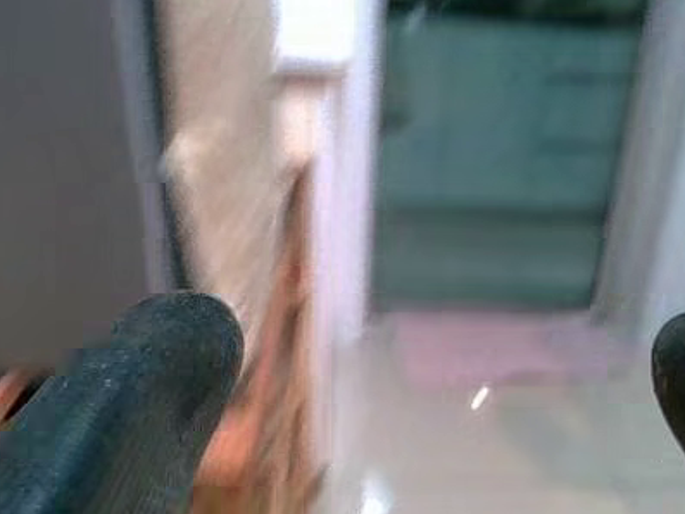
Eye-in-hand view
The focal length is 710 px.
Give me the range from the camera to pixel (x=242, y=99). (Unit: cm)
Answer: Roughly 44.3 centimetres
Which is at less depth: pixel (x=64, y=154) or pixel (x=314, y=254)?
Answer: Pixel (x=64, y=154)
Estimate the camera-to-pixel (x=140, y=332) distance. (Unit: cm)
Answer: Roughly 8.5 centimetres
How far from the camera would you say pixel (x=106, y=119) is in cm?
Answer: Roughly 35.1 centimetres
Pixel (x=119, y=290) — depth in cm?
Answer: Roughly 39.7 centimetres
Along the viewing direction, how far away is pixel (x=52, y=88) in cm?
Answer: Roughly 34.6 centimetres
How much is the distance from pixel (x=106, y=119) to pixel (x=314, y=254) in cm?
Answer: Roughly 61.1 centimetres
